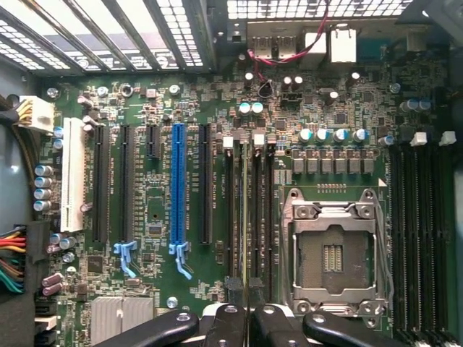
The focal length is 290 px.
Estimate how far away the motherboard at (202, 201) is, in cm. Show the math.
Real size ≈ 31.9 cm
Opposite edges: (34, 206), (451, 195)
Size in the image = √((451 − 34)² + (206 − 195)²) = 417 px
Distance = focal length × real size ÷ size in the image = 290 × 31.9 ÷ 417 = 22.2 cm
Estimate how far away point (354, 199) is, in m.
0.217
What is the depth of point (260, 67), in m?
0.223
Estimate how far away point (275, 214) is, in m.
0.218
